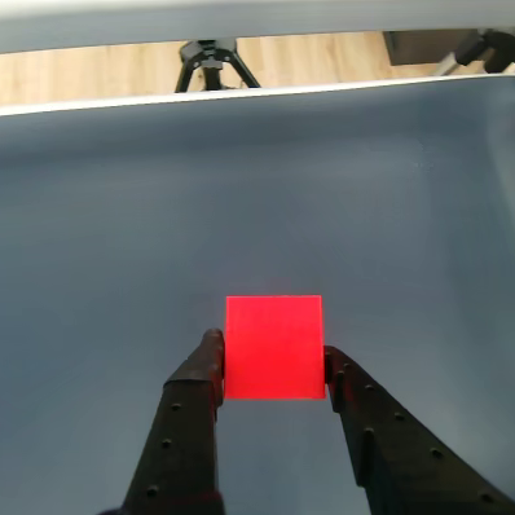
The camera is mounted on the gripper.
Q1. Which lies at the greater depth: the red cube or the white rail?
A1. It would be the white rail.

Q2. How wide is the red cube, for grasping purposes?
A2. I'd put it at 36 mm.

